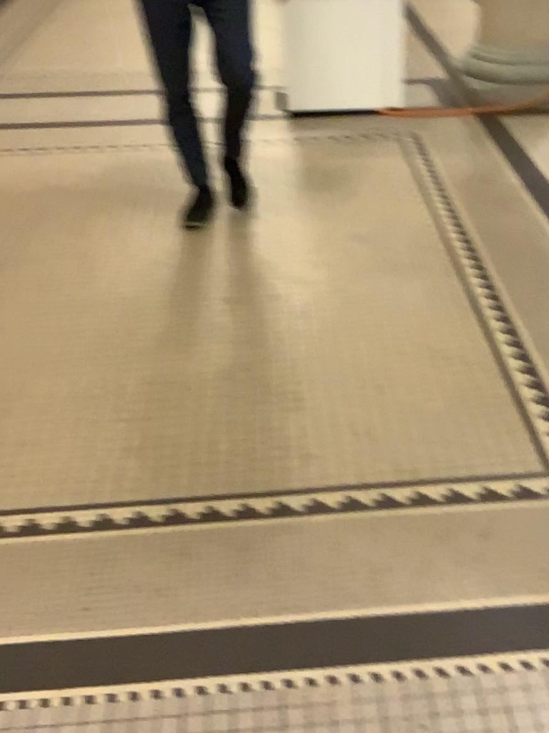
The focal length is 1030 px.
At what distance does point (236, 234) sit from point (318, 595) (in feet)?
6.42

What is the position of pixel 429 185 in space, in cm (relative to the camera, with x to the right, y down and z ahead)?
(64, -75, 420)

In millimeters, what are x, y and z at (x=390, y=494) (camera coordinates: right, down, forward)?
(270, 295, 2404)

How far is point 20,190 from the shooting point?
14.3 feet

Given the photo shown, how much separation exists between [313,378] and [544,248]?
119 centimetres

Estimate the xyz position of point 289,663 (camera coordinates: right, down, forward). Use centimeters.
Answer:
(3, 55, 198)

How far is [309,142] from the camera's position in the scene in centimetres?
477

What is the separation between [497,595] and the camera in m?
2.09

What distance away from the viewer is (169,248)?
147 inches

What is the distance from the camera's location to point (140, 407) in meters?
2.79

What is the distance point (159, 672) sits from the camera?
1.98m

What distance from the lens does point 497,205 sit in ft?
13.1

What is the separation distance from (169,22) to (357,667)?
255cm

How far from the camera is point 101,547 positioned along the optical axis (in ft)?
7.56

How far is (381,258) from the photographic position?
3.57m

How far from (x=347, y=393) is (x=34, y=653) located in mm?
1110
